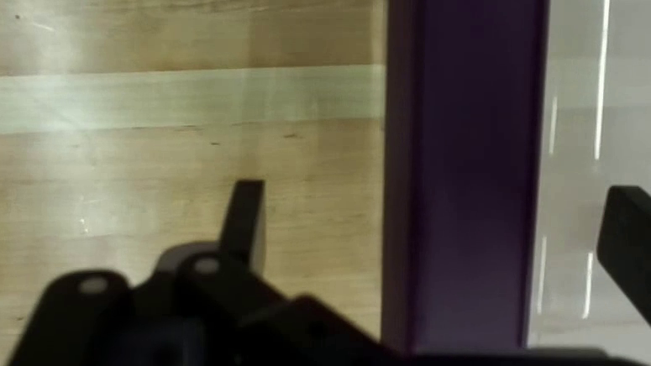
Check the photo: how much farther is the spot at pixel <123, 115> than the spot at pixel <427, 224> in centimetres? Return JSON.
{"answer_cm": 14.3}
Which is closer: the spot at pixel <265, 295>, the spot at pixel <148, 19>? Return JSON.
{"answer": "spot at pixel <265, 295>"}
What's the depth of the spot at pixel <339, 230> in this frame in centimetres? Return JSON.
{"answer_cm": 32.2}
